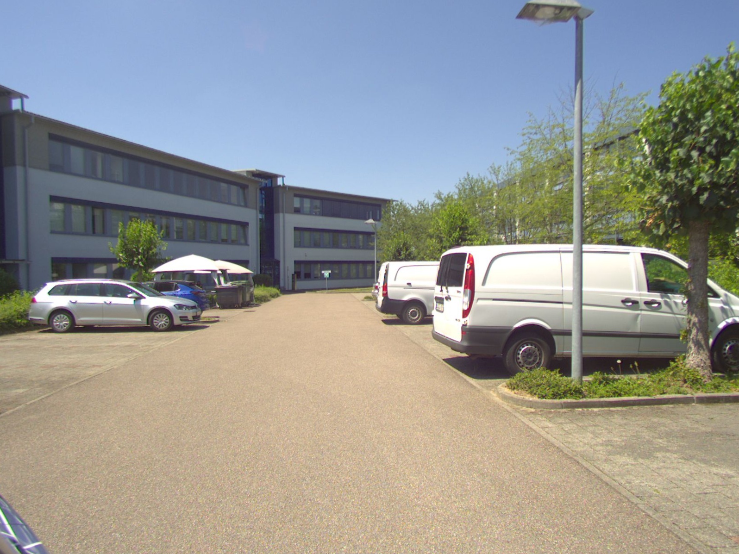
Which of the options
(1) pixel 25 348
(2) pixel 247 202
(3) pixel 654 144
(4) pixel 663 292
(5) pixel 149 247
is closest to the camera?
(3) pixel 654 144

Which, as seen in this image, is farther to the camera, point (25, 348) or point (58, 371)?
point (25, 348)

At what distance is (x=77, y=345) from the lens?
419 inches

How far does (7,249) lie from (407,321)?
21.6 m

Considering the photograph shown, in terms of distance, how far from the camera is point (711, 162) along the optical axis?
16.8 ft

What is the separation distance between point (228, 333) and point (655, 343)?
10.0m

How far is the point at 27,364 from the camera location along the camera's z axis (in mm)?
8249

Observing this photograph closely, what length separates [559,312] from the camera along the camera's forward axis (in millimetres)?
6465

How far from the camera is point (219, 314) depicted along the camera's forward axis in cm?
2108

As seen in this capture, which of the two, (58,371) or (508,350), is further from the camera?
(58,371)

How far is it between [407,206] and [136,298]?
3565 centimetres

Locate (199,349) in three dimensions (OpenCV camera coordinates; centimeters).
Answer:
(-364, 151, 983)

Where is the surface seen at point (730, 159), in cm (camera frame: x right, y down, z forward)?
(364, -115, 472)

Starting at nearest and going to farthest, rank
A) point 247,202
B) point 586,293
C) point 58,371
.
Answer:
1. point 586,293
2. point 58,371
3. point 247,202

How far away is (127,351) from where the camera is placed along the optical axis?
9812 millimetres

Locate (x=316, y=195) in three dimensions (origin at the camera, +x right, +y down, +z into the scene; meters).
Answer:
(-5.33, -8.10, 46.85)

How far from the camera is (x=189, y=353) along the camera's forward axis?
9.42m

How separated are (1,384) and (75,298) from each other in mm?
6664

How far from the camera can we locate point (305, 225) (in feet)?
151

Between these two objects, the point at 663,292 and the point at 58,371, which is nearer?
the point at 663,292

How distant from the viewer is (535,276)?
21.4 feet

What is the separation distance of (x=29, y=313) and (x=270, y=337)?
272 inches

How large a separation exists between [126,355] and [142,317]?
12.4 ft
